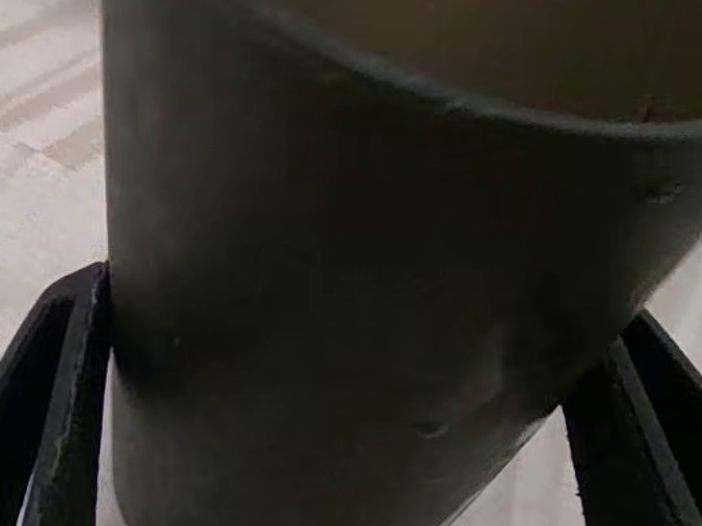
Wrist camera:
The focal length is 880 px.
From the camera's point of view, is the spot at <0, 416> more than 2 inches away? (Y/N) Y
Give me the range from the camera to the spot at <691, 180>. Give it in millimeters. 80 millimeters
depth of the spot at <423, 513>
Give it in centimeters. 12.9 centimeters
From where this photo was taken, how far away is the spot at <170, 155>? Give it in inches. 3.5 inches
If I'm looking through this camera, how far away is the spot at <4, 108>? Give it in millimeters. 236 millimeters
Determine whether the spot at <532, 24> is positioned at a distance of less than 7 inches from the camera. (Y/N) Y
